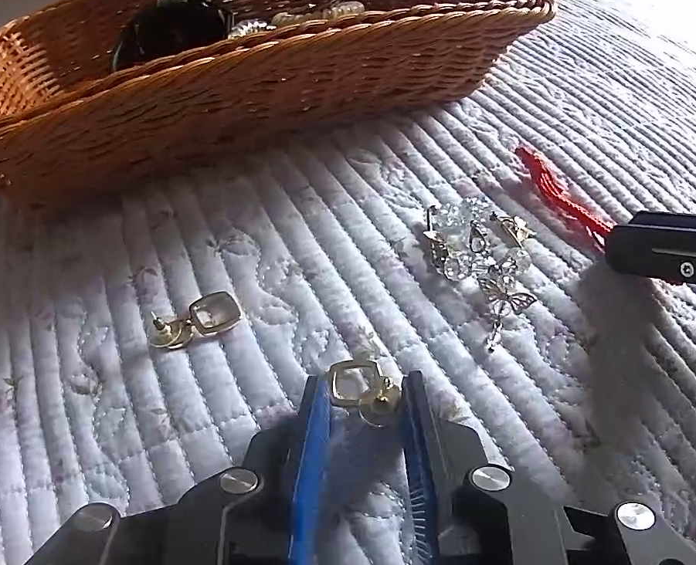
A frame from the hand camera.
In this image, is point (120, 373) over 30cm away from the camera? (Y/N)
N.
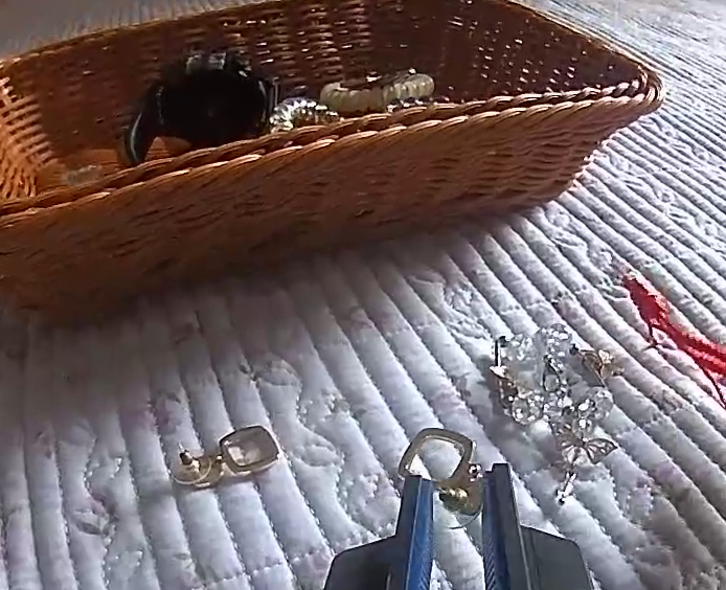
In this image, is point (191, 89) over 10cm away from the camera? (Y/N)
Y.
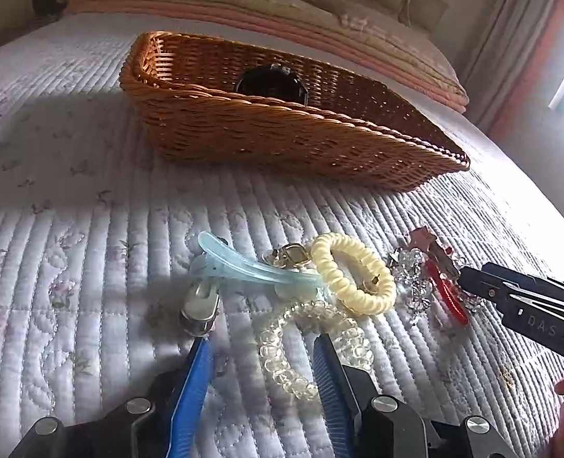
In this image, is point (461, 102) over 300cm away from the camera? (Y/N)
N.
